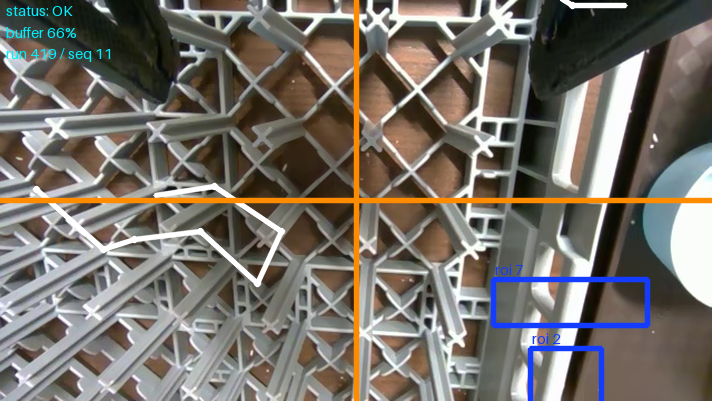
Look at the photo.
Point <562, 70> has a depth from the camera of 0.078 m.
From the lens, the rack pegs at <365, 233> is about 0.190 m away.
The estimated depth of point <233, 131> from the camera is 0.253 m.
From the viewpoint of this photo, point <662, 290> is 0.280 m away.
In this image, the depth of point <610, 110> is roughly 0.154 m.
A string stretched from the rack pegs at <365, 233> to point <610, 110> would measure 0.124 m.
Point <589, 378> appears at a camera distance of 0.305 m.
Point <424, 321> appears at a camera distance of 0.287 m.
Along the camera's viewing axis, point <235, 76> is 0.255 m out.
